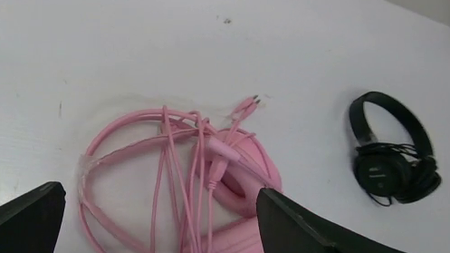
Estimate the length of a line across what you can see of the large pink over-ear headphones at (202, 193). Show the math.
Real size: about 21.0 cm
Edges: (79, 214), (281, 180)
Apparent size = sqrt((281 - 79)^2 + (214 - 180)^2) = 205 px
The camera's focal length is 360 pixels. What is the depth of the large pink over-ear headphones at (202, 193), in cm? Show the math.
Depth = focal length * real size / apparent size = 360 * 21.0 / 205 = 36.9 cm
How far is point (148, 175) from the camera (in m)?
0.409
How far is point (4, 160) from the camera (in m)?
0.356
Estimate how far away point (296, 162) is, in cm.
49.3
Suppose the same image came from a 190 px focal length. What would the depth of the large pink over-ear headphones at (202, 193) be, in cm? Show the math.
Depth = focal length * real size / apparent size = 190 * 21.0 / 205 = 19.5 cm
